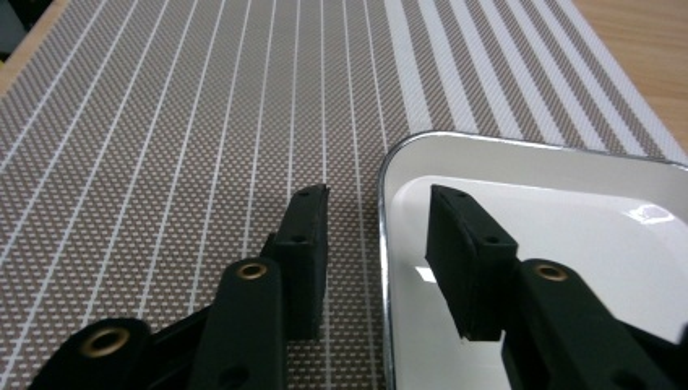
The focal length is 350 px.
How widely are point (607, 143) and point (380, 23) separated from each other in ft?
0.44

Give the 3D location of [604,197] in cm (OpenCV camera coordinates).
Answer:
(11.4, 0.0, 15.3)

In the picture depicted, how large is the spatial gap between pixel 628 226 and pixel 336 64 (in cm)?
14.6

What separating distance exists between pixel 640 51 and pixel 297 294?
0.954 ft

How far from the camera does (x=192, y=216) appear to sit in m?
0.11

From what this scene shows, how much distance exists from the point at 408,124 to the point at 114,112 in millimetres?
116

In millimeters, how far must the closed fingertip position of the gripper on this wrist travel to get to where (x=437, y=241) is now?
26

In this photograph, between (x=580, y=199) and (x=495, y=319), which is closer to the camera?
(x=495, y=319)

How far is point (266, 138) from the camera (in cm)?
13.6

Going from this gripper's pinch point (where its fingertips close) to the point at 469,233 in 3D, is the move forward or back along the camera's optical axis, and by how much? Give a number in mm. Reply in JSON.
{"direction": "back", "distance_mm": 38}

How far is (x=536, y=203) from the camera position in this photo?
0.14m

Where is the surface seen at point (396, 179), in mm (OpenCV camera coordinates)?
(19, -6, 131)

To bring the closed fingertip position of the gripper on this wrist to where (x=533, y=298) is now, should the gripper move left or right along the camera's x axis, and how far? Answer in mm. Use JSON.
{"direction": "right", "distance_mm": 23}

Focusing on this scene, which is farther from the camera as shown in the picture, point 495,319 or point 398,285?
point 398,285

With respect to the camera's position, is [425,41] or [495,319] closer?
[495,319]

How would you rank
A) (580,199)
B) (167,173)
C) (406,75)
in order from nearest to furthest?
1. (167,173)
2. (580,199)
3. (406,75)

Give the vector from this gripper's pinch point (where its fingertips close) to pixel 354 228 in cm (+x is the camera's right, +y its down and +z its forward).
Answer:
(-0.6, 0.4, 0.8)

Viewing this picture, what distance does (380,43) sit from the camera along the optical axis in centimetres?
18.5

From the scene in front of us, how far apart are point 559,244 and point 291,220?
0.11m

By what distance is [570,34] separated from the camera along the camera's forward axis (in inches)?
9.05

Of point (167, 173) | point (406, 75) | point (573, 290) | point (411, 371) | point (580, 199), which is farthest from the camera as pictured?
point (406, 75)

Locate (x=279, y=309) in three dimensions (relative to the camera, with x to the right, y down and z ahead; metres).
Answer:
(-0.011, 0.019, 0.058)

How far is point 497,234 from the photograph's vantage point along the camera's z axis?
0.07 metres

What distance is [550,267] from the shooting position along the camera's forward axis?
68mm

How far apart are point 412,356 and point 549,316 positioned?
5.5 centimetres

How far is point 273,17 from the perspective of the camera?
180 millimetres

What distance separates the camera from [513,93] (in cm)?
18.2
